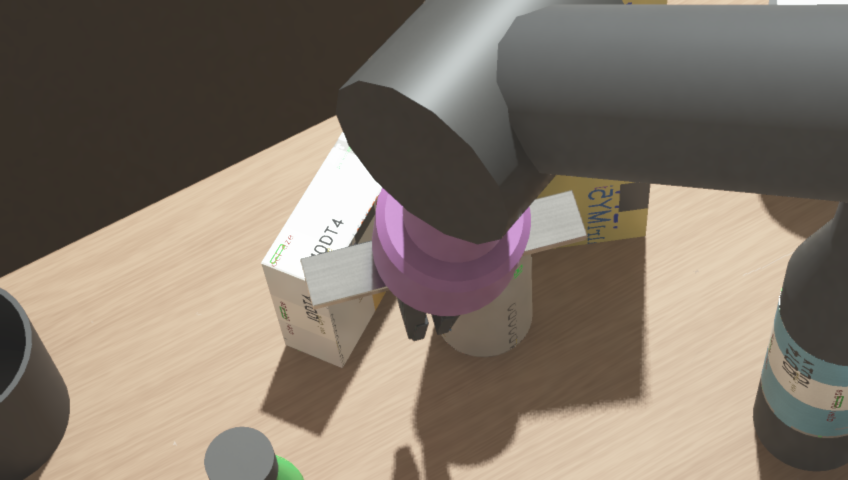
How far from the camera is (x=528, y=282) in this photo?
2.687 ft

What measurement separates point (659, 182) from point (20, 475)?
1.618ft

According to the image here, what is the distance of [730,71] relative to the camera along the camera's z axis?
415 mm

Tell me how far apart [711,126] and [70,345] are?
54.2 cm

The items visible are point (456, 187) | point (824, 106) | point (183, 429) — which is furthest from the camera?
point (183, 429)

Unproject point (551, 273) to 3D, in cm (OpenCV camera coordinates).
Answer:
(7.1, 1.9, 88.3)

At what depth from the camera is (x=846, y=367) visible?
713 mm

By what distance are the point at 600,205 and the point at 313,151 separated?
18.4 centimetres

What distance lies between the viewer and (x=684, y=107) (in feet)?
1.394

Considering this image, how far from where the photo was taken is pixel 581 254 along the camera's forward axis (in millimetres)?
888

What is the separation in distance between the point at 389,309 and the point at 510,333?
77mm

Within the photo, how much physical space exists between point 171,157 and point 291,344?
0.513 meters

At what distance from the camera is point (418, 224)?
0.599 metres

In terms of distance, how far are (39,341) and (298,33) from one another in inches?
21.48

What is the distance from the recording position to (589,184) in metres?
0.841

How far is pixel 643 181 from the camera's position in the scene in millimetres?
456

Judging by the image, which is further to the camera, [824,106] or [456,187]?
[456,187]

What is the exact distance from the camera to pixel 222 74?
129.4 centimetres

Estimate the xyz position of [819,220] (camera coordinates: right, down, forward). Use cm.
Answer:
(22.3, -1.1, 88.9)

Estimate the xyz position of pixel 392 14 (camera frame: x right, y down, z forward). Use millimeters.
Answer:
(-27, -193, 1348)

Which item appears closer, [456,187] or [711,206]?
[456,187]

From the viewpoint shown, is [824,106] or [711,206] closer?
[824,106]

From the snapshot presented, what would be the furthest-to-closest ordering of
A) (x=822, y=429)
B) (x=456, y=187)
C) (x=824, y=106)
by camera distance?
(x=822, y=429) → (x=456, y=187) → (x=824, y=106)
